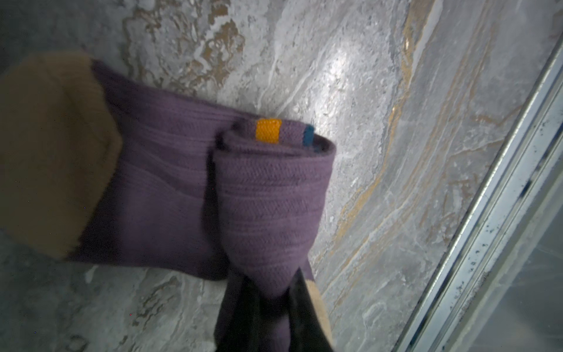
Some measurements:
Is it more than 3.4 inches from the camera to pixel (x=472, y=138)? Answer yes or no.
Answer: Yes
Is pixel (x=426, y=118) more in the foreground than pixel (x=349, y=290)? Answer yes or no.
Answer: Yes
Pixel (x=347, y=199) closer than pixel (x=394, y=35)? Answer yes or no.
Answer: No
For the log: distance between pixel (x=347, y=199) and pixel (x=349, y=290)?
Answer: 2.9 inches
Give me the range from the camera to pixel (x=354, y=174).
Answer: 4.7 inches
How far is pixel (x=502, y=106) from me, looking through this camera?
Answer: 5.0 inches
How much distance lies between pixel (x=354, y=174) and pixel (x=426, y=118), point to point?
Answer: 2.1 inches
